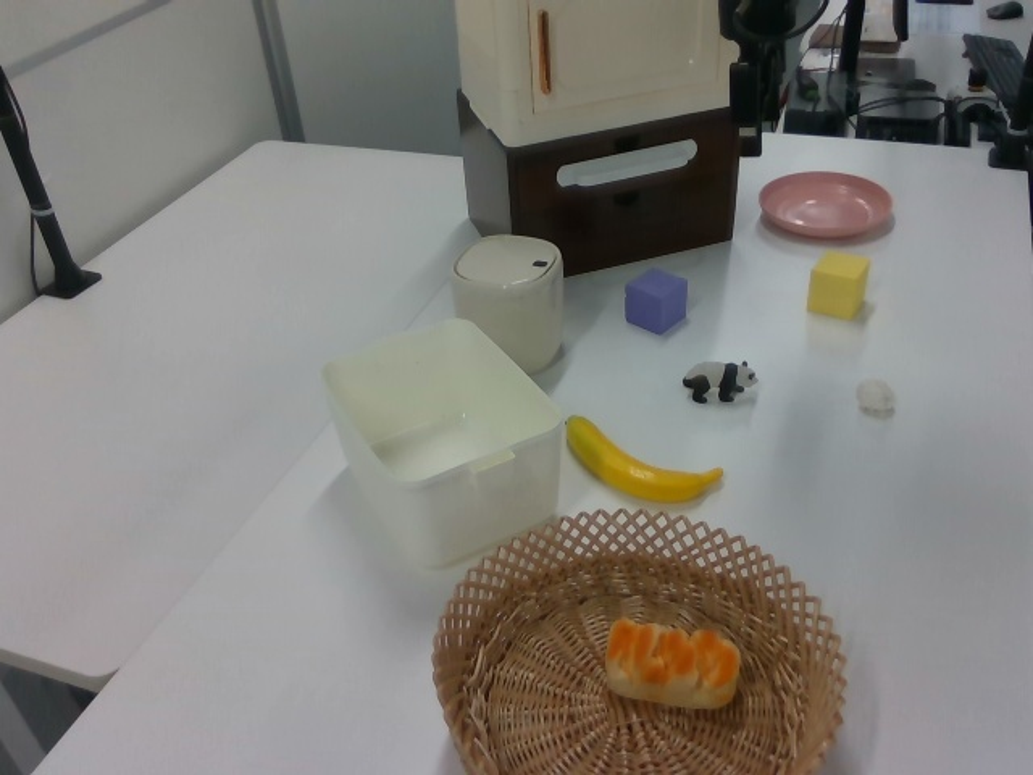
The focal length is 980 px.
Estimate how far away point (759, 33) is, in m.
0.96
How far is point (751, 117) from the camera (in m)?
0.97
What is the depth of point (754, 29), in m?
0.96
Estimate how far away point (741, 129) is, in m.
1.00
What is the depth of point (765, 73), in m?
0.99
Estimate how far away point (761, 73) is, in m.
0.98
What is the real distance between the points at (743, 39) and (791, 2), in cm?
5.6
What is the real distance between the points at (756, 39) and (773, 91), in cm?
11.6
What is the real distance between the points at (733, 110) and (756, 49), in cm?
6.2
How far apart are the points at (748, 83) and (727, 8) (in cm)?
7.7
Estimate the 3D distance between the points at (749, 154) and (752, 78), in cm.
8.7
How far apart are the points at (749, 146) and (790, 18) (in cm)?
12.6
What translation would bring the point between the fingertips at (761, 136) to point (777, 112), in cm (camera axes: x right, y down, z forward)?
2.3, -3.2, 2.2
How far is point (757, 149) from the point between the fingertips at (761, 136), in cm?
5.1
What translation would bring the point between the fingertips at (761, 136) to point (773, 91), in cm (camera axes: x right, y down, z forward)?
1.6, -5.1, 0.9
